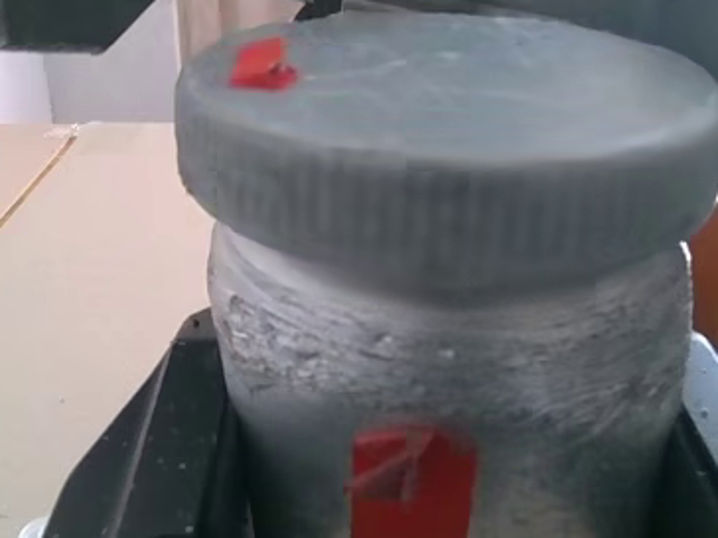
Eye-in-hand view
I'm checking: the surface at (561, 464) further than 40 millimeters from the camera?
yes
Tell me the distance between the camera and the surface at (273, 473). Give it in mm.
68
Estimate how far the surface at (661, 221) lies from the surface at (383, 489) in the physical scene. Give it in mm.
29
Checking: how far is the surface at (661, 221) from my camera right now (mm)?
57
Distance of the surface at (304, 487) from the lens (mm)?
66
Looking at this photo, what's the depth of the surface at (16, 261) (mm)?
474
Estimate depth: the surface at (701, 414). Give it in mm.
68
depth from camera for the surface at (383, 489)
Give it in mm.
61
